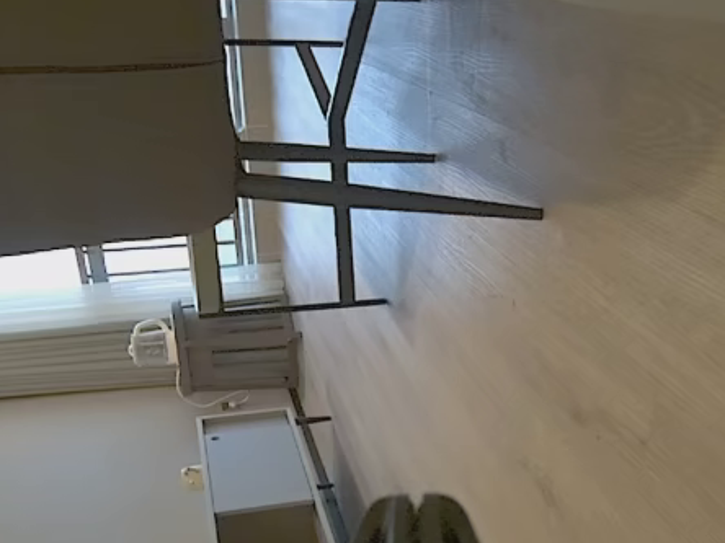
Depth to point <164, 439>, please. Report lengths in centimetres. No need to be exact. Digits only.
340
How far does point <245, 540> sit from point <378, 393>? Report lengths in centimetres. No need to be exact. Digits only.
69
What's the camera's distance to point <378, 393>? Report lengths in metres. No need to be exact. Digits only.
2.17
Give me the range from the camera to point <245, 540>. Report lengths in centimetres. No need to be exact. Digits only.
243
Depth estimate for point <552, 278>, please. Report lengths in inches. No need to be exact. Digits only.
44
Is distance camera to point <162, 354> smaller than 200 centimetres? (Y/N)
N
